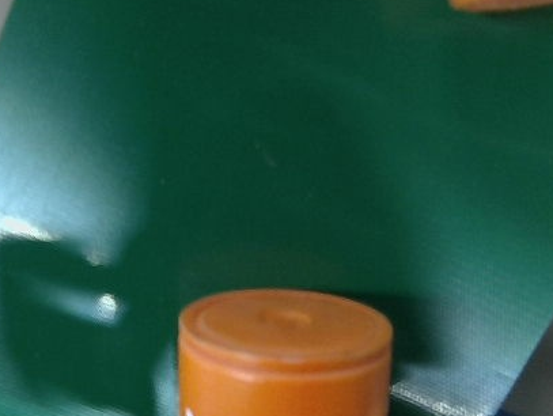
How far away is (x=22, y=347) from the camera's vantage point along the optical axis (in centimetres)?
14.9

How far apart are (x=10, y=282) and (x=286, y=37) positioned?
0.09m

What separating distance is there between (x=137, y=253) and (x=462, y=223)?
7.8 cm

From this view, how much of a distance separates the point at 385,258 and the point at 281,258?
25 millimetres

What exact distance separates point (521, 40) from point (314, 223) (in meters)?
0.06

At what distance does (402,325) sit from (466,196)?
0.04m

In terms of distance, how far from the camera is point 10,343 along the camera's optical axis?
148 millimetres

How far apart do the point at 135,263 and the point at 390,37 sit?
79mm

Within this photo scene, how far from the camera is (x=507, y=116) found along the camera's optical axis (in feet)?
0.50

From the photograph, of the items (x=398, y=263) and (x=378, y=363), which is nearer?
(x=378, y=363)

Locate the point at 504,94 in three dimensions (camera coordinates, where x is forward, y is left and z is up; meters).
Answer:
(0.152, -0.052, 0.026)

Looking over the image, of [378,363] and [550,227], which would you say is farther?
[550,227]

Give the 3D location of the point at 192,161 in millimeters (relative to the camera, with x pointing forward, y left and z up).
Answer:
(146, 20, 11)

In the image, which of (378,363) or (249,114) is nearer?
(378,363)

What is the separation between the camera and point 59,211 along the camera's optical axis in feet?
0.47

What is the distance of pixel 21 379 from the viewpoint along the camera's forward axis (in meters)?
0.15

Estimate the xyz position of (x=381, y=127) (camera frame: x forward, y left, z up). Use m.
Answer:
(0.150, -0.024, 0.019)

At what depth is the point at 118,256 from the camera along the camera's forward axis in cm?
14.8

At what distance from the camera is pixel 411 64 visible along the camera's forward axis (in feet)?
0.49

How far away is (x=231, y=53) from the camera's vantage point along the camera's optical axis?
0.14 meters

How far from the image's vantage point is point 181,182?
5.78 inches
